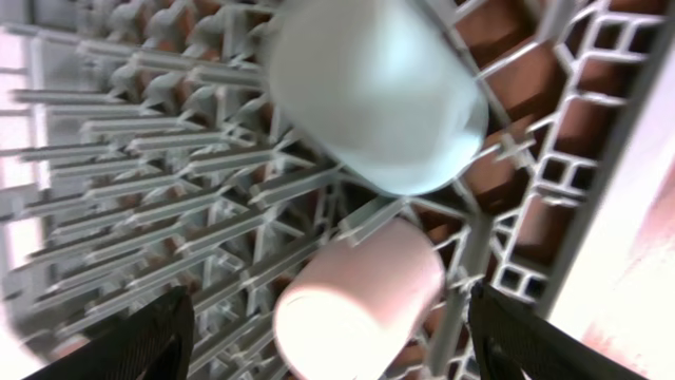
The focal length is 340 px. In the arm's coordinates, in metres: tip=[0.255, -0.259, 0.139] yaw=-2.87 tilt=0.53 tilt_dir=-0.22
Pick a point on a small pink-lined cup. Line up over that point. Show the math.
Small pink-lined cup: at (354, 304)
Going straight down, the gripper lands at: (434, 209)
Error right in the picture: about -0.014 m
Error up in the picture: about -0.023 m
Picture right, in the arm's axes = (cos(yaw), sin(yaw)) = (cos(-2.87), sin(-2.87)) = (-0.963, -0.268)
Picture up, in the arm's axes = (-sin(yaw), cos(yaw)) = (0.268, -0.963)
Move = error right * picture right + error up * picture up = -0.014 * (-0.963, -0.268) + (-0.023) * (0.268, -0.963) = (0.007, 0.026) m
Goal = tip + move = (0.255, -0.259) + (0.007, 0.026) = (0.262, -0.233) m
Distance to move = sqrt(0.007^2 + 0.026^2) = 0.027 m
Lined up before moving (within 0.02 m)? 0.027 >= 0.02, so no
